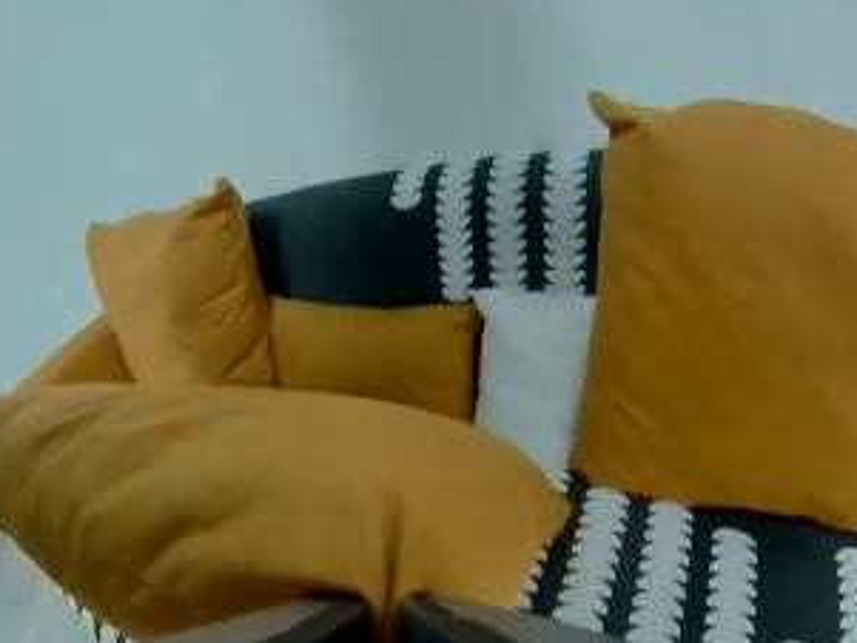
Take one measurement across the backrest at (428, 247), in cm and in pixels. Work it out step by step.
Real span ~ 17.9 cm
Endpoints: (422, 166), (433, 302)
Apparent span = sqrt((433 - 422)**2 + (302 - 166)**2) = 136 px
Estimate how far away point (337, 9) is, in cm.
44.1
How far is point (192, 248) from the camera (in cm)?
57.1
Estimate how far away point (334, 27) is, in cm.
45.9
